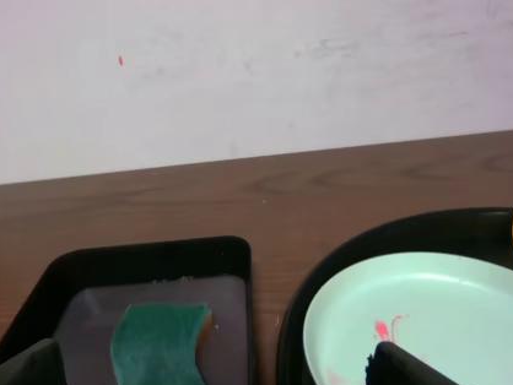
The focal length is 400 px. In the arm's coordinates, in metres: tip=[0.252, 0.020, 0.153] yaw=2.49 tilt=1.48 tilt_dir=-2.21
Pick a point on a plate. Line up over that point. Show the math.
Plate: at (476, 319)
Where the gripper would land: below the picture
Offset right in the picture ≈ 0.169 m
Offset up in the picture ≈ 0.145 m
Picture right, in the arm's axes = (cos(yaw), sin(yaw)) = (cos(2.49), sin(2.49)) = (-0.795, 0.606)
Picture up, in the arm's axes = (-sin(yaw), cos(yaw)) = (-0.606, -0.795)
Move = offset right * picture right + offset up * picture up = 0.169 * (-0.795, 0.606) + 0.145 * (-0.606, -0.795) = (-0.222, -0.013) m
New position = tip + move = (0.252, 0.020) + (-0.222, -0.013) = (0.030, 0.007) m
Length of the move = sqrt((-0.222)^2 + (-0.013)^2) = 0.222 m
Lined up already (within 0.02 m)? 0.222 >= 0.02, so no
